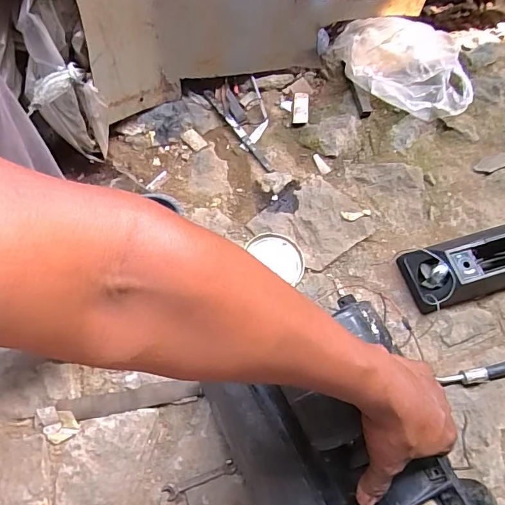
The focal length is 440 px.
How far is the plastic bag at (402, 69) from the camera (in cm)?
85.7
